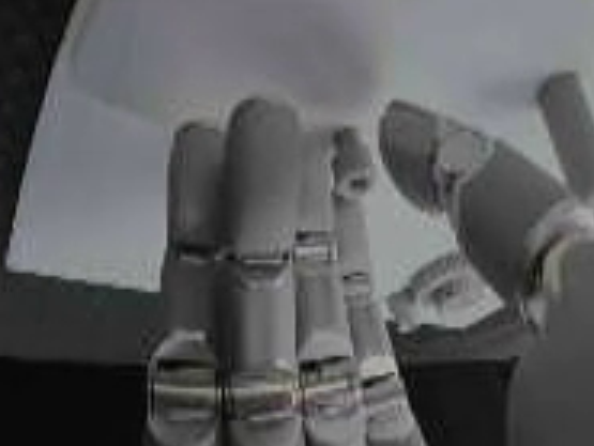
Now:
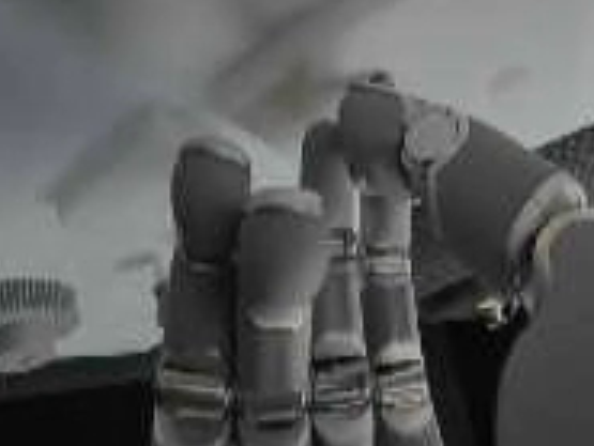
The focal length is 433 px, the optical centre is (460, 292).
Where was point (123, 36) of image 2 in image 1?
out of view
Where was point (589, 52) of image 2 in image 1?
out of view
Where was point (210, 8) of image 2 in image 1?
out of view
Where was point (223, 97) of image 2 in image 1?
out of view
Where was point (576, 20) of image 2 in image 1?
out of view
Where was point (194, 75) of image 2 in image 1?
out of view
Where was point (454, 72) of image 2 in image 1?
out of view
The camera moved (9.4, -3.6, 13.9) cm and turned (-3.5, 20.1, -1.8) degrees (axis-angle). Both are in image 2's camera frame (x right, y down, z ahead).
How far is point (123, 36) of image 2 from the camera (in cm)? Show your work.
In image 1: out of view, so can't triangulate
Depth by eye ≈ 7.2 cm
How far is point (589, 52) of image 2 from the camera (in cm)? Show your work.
In image 1: out of view, so can't triangulate
Depth by eye ≈ 16.4 cm
